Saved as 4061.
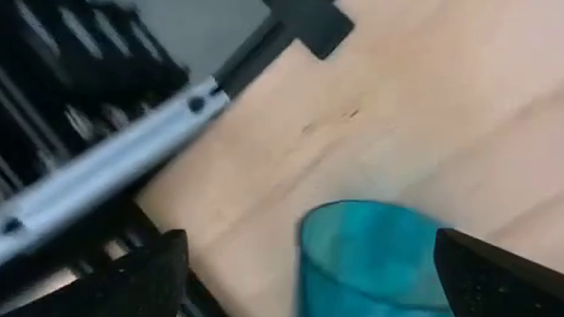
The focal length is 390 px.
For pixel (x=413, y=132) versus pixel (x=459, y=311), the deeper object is pixel (x=413, y=132).
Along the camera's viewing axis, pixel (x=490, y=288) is 3.2 inches out.
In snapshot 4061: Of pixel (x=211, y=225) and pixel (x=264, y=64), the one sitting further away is pixel (x=211, y=225).
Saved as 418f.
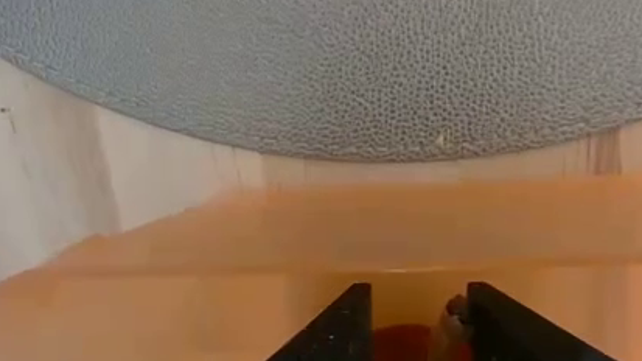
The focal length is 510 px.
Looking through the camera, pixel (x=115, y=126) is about 5.8 inches away.
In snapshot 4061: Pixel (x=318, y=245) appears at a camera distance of 8.9 inches.
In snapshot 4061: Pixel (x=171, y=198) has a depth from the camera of 11.2 inches.
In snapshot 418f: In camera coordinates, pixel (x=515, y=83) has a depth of 5.0 inches.
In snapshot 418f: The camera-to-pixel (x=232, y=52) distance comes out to 5.3 inches.
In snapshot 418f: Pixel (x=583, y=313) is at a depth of 5.1 inches.
